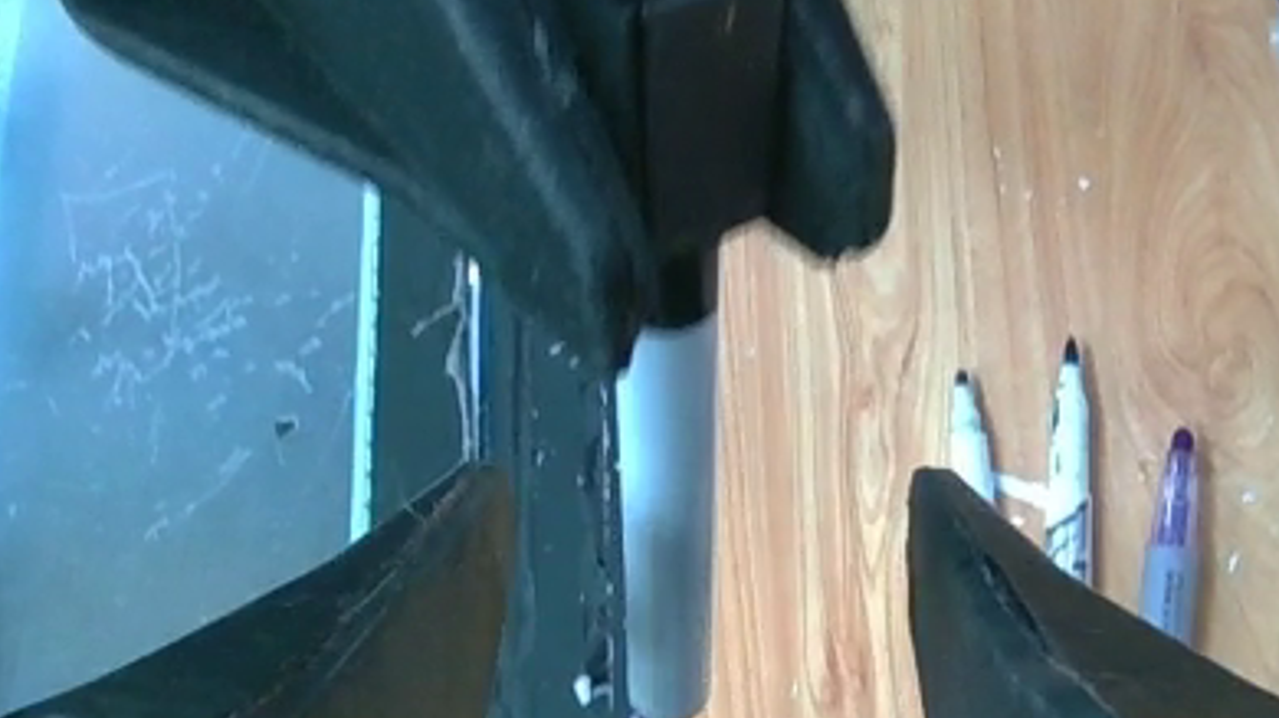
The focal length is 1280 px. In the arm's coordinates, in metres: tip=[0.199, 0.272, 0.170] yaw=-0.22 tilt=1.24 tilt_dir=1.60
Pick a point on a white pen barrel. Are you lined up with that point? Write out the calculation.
White pen barrel: at (673, 375)
Spot straight below the gripper: (1155, 599)
Error right in the picture ≈ 0.024 m (measured parallel to the ground, though from here the point appears left of the landing spot)
Error up in the picture ≈ 0.003 m
Picture right, in the arm's axes = (cos(yaw), sin(yaw)) = (cos(-0.22), sin(-0.22)) = (0.976, -0.218)
Picture up, in the arm's axes = (-sin(yaw), cos(yaw)) = (0.218, 0.976)
Move = error right × picture right + error up × picture up = 0.024 × (0.976, -0.218) + 0.003 × (0.218, 0.976) = (0.024, -0.002) m
Target = tip + move = (0.199, 0.272) + (0.024, -0.002) = (0.223, 0.270) m
Length of the move = √(0.024² + (-0.002)²) = 0.024 m
Lined up (within 0.02 m)? 0.024 ≥ 0.02, so no
